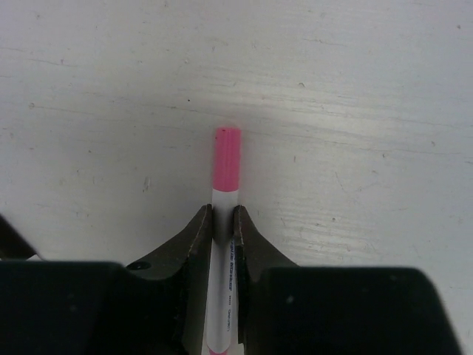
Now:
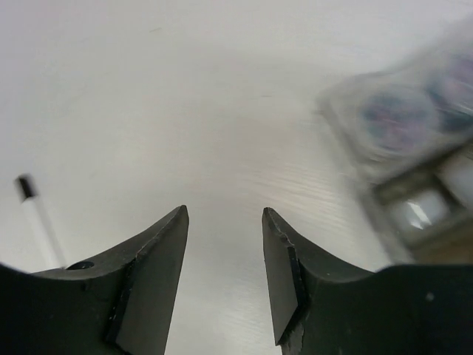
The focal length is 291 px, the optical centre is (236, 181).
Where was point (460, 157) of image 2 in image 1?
out of view
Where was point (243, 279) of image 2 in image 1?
out of view
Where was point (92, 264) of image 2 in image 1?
on the gripper
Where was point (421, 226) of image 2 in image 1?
out of view
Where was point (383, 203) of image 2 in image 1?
out of view
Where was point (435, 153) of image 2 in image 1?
out of view
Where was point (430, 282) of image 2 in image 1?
on the gripper
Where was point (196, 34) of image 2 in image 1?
out of view
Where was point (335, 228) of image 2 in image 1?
out of view
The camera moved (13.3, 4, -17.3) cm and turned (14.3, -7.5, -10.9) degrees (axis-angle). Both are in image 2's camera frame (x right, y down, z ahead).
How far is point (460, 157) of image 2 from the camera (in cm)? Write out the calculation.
In image 1: out of view, so can't triangulate
Estimated depth ≈ 21.6 cm
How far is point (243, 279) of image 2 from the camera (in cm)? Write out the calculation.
In image 1: out of view, so can't triangulate
Estimated depth ≈ 28.5 cm
